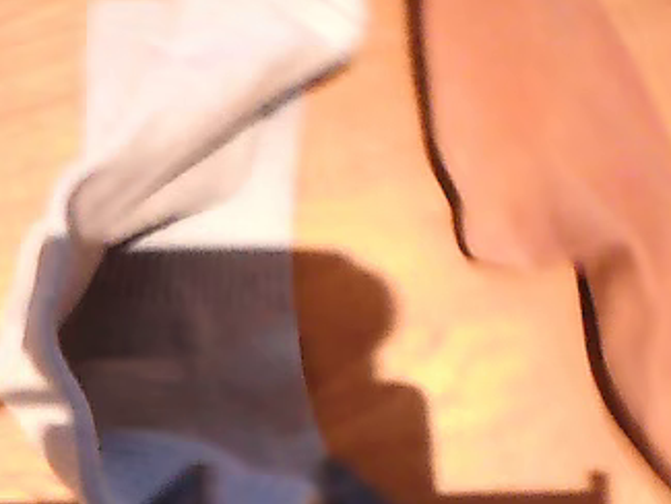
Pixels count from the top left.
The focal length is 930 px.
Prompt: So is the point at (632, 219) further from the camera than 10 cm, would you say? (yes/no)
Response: Yes.

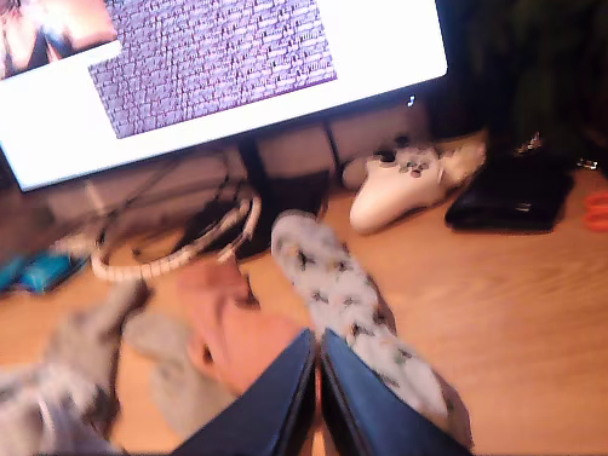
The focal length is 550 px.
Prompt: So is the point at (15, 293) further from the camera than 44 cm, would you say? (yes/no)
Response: Yes.

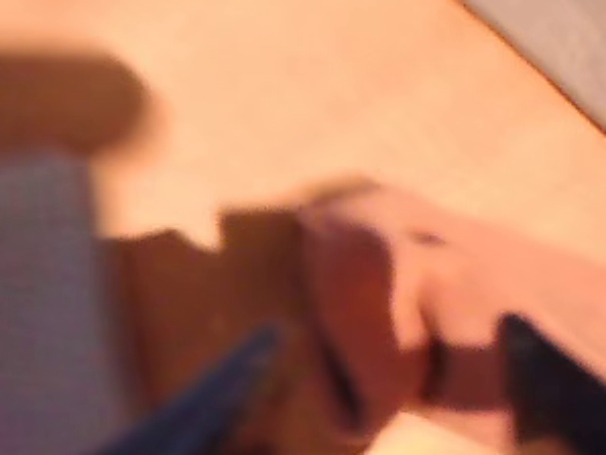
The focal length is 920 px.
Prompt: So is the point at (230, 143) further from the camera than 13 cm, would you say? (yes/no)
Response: Yes.

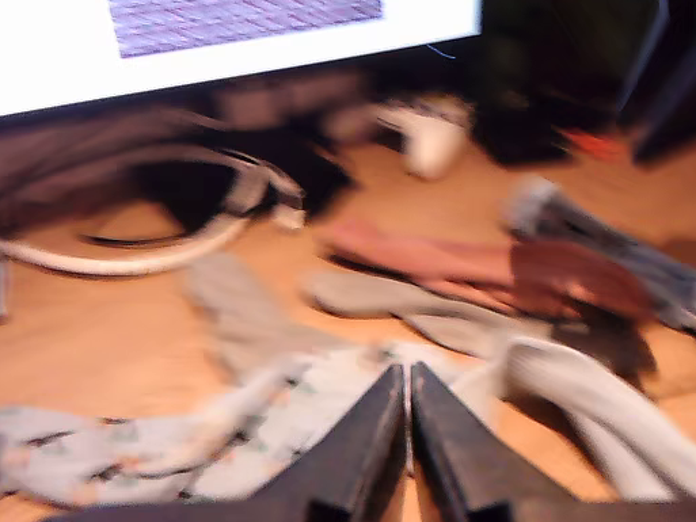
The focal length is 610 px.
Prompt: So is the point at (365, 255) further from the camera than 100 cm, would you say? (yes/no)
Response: No.

